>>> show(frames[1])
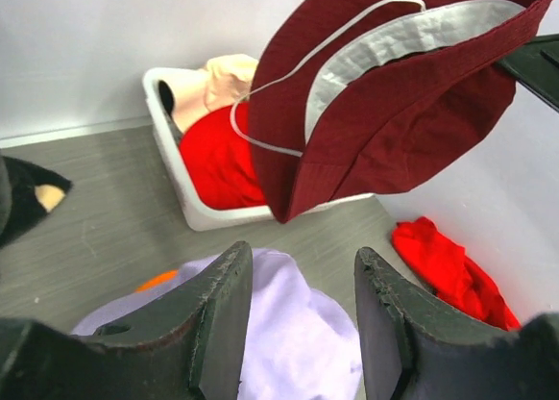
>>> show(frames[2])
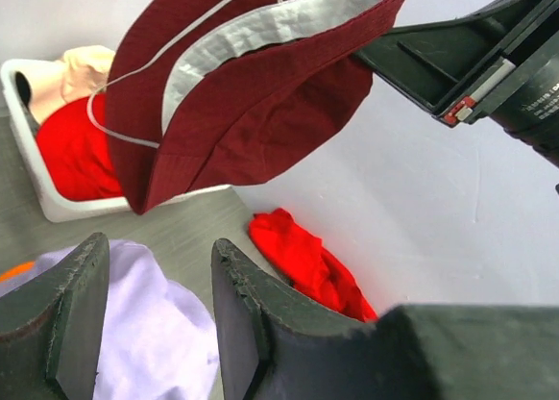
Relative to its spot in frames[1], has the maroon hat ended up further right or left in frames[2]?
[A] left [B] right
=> [A]
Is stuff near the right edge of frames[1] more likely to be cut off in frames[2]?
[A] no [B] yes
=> [A]
